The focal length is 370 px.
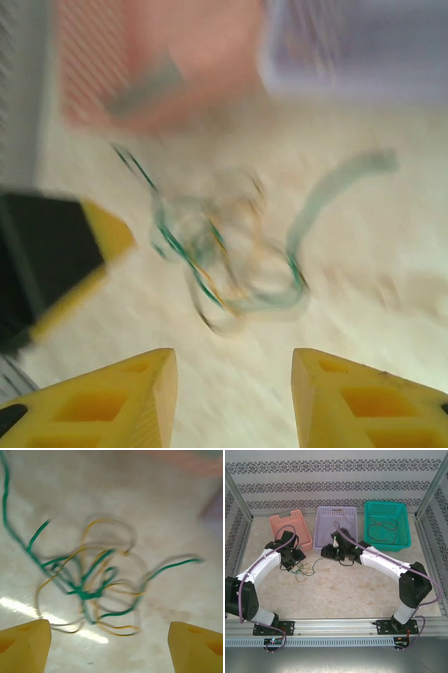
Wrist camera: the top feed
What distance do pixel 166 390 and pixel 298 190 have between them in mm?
199

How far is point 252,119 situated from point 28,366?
0.509 m

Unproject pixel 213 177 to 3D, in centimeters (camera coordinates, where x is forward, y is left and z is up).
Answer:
(31.5, 0.9, 4.0)

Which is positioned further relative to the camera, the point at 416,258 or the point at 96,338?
the point at 96,338

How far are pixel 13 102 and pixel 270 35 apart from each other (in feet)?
1.674

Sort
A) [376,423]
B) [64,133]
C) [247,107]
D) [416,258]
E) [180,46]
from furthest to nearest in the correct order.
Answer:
1. [64,133]
2. [180,46]
3. [247,107]
4. [416,258]
5. [376,423]

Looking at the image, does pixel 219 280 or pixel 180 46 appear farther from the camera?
pixel 180 46

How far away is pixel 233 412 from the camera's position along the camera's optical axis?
0.969ft

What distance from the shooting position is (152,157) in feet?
1.212

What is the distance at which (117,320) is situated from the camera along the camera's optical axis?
40.4cm

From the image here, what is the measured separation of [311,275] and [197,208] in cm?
12.3

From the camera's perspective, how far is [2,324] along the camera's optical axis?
147mm

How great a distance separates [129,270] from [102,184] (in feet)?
0.361

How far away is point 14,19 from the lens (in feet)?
1.759

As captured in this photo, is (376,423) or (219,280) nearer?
(376,423)

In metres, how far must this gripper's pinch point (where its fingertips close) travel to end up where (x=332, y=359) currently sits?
0.025

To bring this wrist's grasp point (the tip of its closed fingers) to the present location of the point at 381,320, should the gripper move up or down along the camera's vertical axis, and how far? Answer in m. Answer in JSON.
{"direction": "down", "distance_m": 0.023}

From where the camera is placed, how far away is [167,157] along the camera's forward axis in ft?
1.163

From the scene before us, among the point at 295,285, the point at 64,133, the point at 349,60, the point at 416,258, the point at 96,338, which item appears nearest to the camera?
the point at 416,258

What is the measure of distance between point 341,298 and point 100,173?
31.3cm

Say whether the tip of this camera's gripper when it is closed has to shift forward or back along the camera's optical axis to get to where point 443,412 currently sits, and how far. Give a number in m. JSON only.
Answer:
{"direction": "back", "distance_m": 0.032}

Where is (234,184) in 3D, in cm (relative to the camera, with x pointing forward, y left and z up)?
(30.0, -0.9, 3.2)

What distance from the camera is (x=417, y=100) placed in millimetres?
210

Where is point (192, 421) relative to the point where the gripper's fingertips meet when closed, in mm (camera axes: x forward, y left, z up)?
(233, 31, -141)

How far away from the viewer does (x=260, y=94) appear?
285 millimetres

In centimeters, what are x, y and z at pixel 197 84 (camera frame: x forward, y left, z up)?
(26.3, 1.9, 10.0)

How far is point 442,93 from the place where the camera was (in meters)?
0.201
